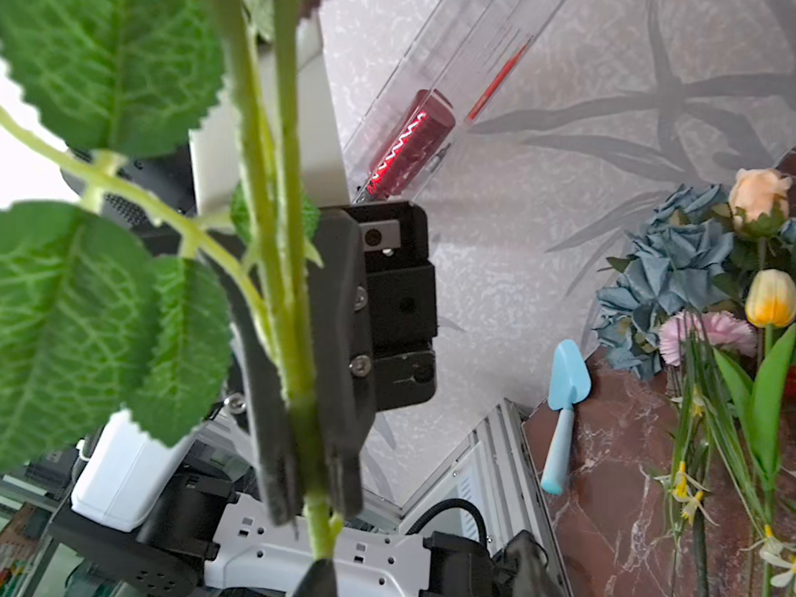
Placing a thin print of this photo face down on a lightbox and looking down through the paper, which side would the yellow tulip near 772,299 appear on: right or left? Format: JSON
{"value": "left"}
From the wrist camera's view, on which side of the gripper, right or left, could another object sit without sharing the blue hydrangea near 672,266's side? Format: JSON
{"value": "left"}
